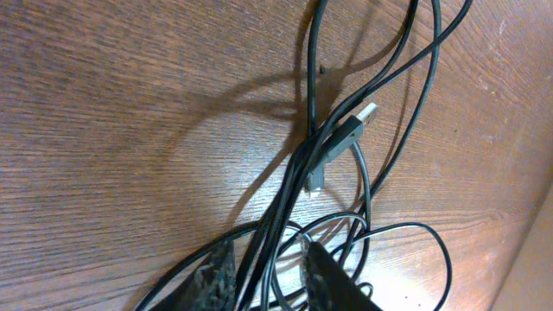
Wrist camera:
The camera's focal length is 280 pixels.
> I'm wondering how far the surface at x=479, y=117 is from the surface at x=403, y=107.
roughly 14.6 centimeters
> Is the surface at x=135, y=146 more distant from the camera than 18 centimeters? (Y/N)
N
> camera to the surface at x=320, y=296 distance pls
roughly 7.7 centimeters
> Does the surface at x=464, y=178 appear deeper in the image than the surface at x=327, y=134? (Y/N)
Y
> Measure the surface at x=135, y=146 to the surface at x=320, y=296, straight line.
roughly 8.3 centimeters
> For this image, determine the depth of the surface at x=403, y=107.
roughly 20.2 centimeters
